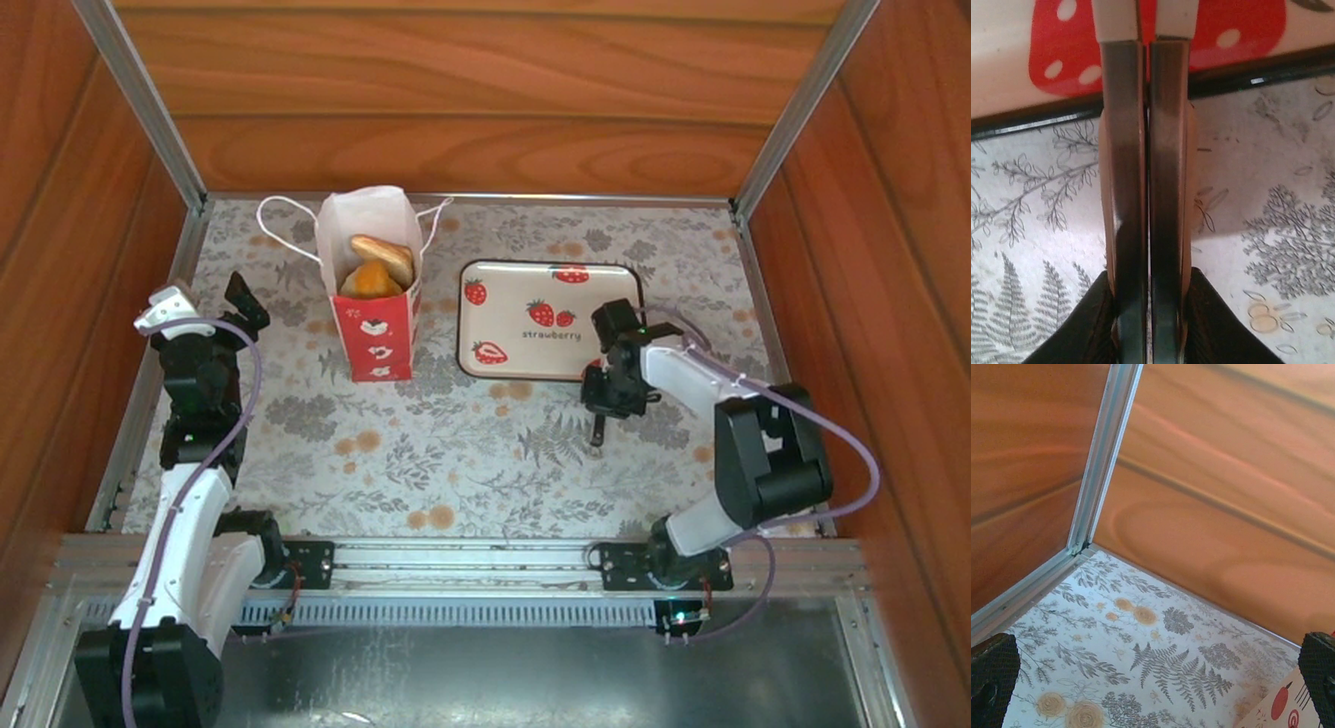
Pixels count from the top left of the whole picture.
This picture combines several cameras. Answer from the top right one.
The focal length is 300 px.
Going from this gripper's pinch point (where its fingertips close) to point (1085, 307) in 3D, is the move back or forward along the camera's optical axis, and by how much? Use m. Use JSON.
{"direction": "back", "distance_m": 0.023}

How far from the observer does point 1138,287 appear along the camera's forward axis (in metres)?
0.077

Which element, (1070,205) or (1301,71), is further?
(1070,205)

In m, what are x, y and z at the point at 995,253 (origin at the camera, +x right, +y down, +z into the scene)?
(-0.065, 0.030, 0.119)

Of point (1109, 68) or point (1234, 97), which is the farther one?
point (1234, 97)

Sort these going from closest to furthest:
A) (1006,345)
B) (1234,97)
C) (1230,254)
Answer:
1. (1234,97)
2. (1230,254)
3. (1006,345)

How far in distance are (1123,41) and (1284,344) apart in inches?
5.28

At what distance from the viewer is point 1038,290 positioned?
0.125m

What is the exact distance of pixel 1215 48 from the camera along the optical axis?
0.078m

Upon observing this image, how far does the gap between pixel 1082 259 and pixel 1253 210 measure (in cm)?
6.8

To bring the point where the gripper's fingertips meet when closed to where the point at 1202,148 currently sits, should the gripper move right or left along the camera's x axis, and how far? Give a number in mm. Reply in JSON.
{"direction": "right", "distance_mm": 18}

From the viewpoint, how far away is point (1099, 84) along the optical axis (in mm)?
80

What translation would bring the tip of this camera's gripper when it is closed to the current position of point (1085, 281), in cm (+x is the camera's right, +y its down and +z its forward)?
(-2.7, 0.8, 2.5)

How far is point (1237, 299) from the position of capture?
0.392ft

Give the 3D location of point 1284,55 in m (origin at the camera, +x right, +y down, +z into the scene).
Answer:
(0.033, -0.032, 0.076)

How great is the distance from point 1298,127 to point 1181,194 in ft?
0.160

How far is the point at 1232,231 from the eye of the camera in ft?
0.356

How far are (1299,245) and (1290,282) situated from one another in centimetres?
1.7

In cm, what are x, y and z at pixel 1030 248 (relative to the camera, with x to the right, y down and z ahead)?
(-4.9, 2.7, 11.7)

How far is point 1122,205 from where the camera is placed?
0.072 metres

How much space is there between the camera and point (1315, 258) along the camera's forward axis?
0.111 m

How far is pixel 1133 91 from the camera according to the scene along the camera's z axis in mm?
65

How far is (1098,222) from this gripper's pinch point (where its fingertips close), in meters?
0.030

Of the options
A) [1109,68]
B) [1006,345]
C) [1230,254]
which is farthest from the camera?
[1006,345]

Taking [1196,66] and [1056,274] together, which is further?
[1056,274]

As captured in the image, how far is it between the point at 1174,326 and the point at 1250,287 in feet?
0.160
